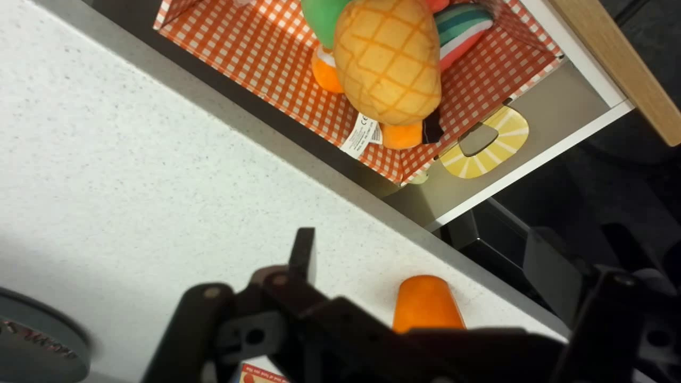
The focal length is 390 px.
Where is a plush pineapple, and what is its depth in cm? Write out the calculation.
Position in the image: (386, 40)
Endpoints: (335, 62), (438, 62)
Size in pixels = 438 − 335 = 103 px
Physical size ≈ 7.2 cm
Depth = focal length × physical size / size in pixels = 390 × 7.2 / 103 = 27.3 cm
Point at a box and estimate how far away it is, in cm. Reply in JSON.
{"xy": [254, 40], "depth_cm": 33.4}
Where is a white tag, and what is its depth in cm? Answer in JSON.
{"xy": [353, 147], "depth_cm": 34.9}
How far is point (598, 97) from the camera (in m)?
0.332
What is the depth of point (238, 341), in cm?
11.1
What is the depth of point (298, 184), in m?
0.308
